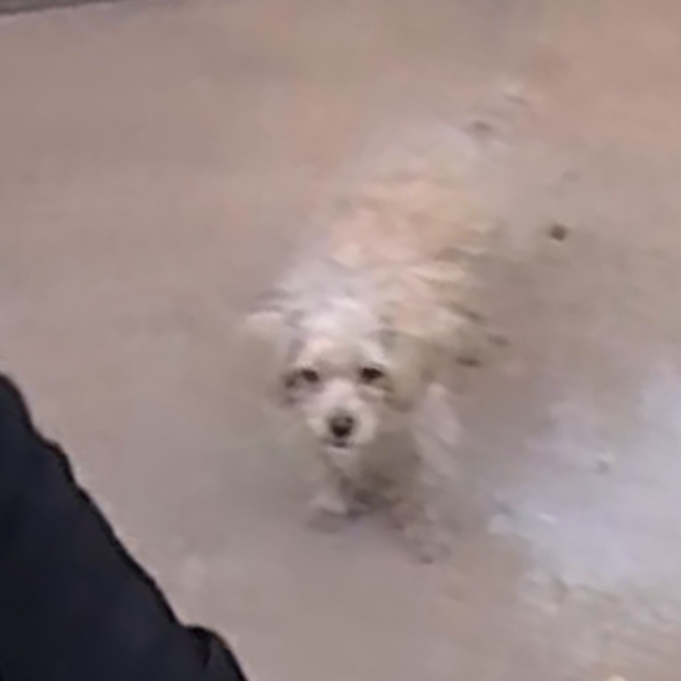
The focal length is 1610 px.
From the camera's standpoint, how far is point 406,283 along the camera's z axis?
140.5 cm

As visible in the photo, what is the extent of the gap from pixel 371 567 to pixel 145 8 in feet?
2.638

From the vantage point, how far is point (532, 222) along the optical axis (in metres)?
1.794

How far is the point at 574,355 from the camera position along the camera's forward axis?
1.723 m

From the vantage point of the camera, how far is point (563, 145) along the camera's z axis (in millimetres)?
1816

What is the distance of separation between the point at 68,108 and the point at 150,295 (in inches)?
12.28

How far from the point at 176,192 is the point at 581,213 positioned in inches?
18.04

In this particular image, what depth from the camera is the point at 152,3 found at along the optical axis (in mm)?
2005

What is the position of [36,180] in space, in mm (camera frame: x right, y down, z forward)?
(-348, -181, 1894)

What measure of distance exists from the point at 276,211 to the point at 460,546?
0.447 metres

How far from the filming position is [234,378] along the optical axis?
5.375 feet

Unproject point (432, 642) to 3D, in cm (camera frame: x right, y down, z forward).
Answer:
(8.7, 28.7, 151.1)

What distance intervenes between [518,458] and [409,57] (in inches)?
19.53

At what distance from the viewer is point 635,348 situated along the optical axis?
1722mm

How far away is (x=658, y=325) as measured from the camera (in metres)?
1.732

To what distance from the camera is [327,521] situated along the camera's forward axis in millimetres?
1579

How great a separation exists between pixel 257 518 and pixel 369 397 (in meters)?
0.367

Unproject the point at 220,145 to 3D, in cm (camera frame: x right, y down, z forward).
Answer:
(-13.7, -22.2, 189.2)
